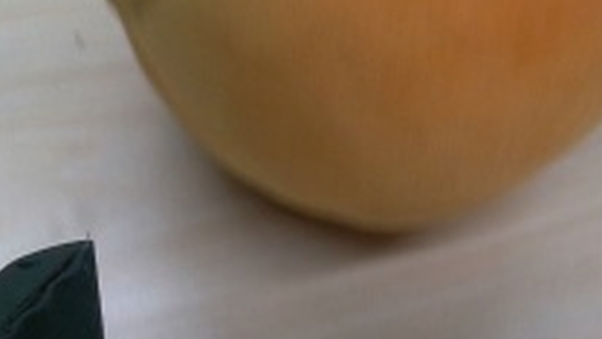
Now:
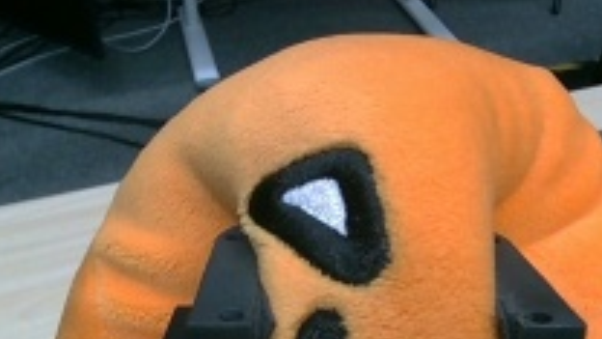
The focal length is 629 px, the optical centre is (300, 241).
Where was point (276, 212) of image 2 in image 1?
moved
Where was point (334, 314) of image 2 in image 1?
moved
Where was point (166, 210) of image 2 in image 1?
moved
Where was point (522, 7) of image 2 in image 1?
out of view
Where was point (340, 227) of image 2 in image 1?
out of view
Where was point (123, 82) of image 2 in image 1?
out of view
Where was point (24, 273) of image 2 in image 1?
out of view
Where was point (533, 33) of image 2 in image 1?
out of view
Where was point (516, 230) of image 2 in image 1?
out of view
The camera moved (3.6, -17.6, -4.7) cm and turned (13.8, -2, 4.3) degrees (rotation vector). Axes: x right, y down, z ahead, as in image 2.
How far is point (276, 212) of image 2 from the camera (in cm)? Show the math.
Same point in image 1: it moved, so can't triangulate
Estimated depth ≈ 9.1 cm
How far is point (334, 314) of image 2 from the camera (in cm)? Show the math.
Same point in image 1: it moved, so can't triangulate
Estimated depth ≈ 8.3 cm
